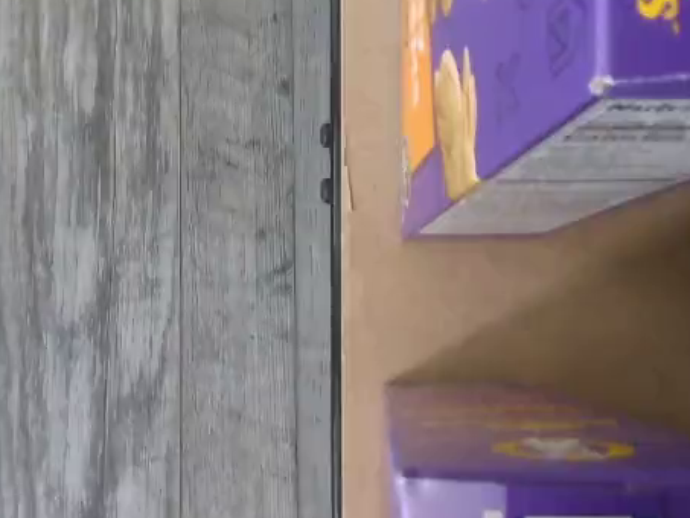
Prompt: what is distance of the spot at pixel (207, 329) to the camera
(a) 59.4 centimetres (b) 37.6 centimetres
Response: (b) 37.6 centimetres

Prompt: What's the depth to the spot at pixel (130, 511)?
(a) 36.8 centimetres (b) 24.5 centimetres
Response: (a) 36.8 centimetres

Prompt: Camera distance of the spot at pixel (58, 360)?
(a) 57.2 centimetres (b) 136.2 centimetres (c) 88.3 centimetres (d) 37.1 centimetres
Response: (d) 37.1 centimetres

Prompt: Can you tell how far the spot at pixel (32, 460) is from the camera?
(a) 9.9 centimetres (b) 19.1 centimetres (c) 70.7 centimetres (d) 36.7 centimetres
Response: (d) 36.7 centimetres

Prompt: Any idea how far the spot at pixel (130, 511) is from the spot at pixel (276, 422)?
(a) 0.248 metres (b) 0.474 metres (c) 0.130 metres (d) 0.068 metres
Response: (d) 0.068 metres

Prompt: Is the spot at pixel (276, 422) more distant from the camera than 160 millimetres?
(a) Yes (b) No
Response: (a) Yes

